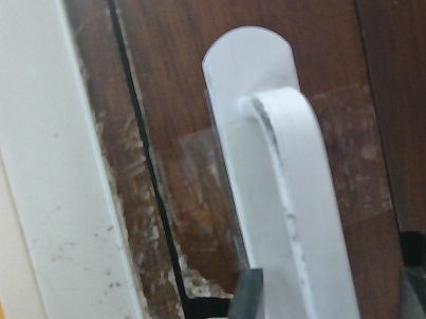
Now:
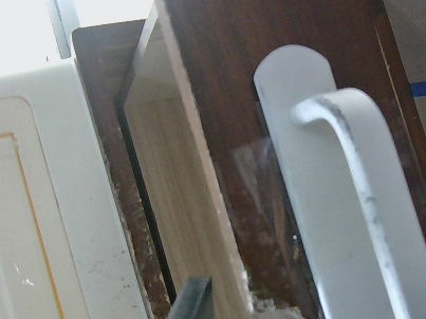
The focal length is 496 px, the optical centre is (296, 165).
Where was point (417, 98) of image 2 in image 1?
out of view
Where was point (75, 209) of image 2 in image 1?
[29, 153]
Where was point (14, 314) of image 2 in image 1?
out of view
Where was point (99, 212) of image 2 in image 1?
[72, 161]
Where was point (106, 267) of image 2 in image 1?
[81, 253]
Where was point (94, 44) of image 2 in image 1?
out of view
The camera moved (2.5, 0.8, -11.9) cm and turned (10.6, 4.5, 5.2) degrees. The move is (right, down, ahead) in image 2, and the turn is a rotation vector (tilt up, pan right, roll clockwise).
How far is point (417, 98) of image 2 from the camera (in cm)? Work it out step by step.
Match in image 1: out of view, so can't triangulate
Depth ≈ 34.3 cm
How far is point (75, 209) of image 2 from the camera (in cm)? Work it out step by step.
Match in image 1: (29, 153)
Lens distortion: small
With the camera's turn undone = (29, 153) rotated by (-10.6, -4.5, -5.2) degrees = (-25, 275)
Parallax in x = -25 − 75 = -100 px
Pixels from centre = -25 − 296 = -321 px
Depth = (focal length × move right − pixels from centre × move ahead) / parallax = (496 × 2.5 − (-321) × (-11.9)) / (-100) = (1240 − 3819.9) / (-100) = -2579.9 / (-100) = 25.8 cm
